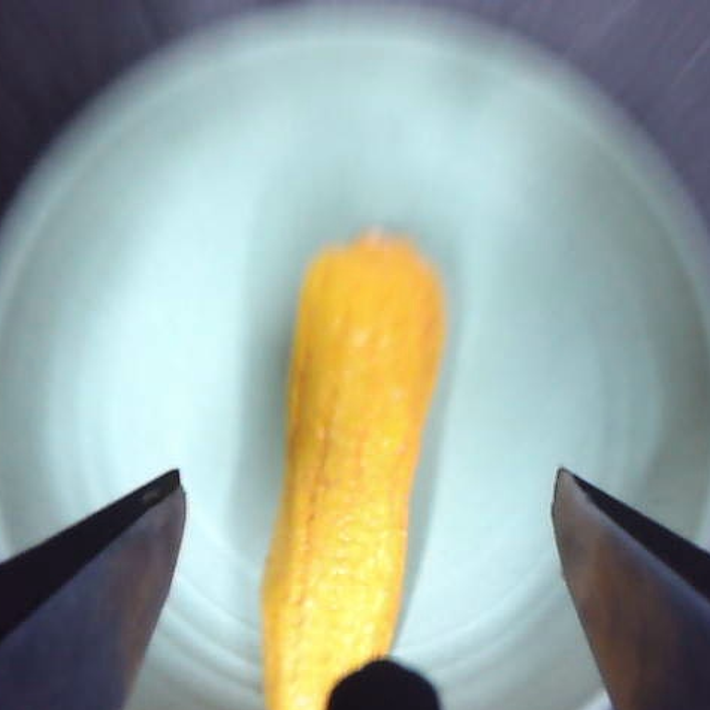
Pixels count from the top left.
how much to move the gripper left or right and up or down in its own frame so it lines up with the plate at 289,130 left 0.9 inches and up 2.5 inches
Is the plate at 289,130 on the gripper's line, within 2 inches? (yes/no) no
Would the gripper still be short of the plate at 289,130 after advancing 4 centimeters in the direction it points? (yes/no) yes
